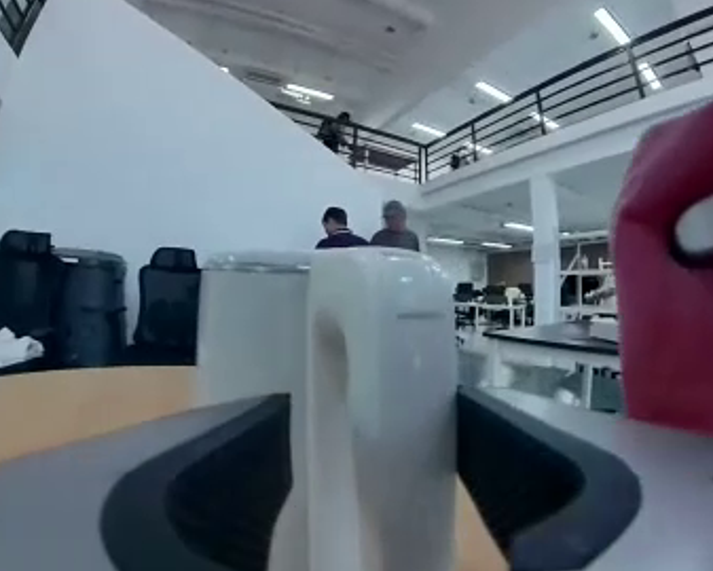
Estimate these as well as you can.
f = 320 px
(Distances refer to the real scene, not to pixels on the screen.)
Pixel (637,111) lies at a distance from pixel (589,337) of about 113.9 in.
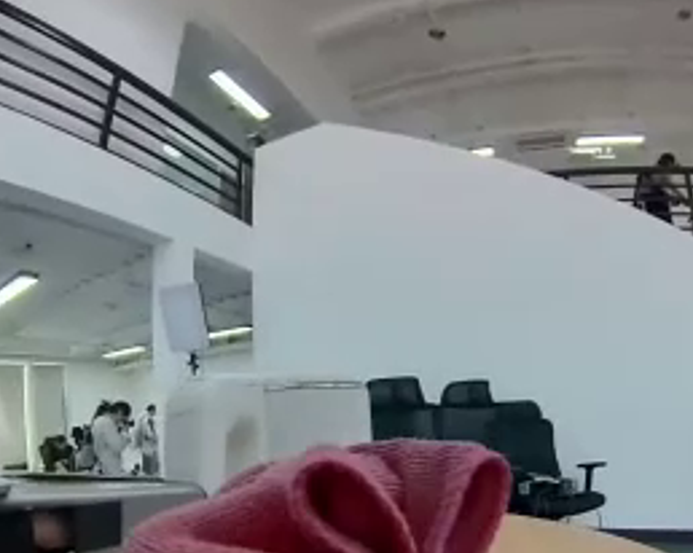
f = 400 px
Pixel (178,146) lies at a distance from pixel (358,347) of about 95.5 in.
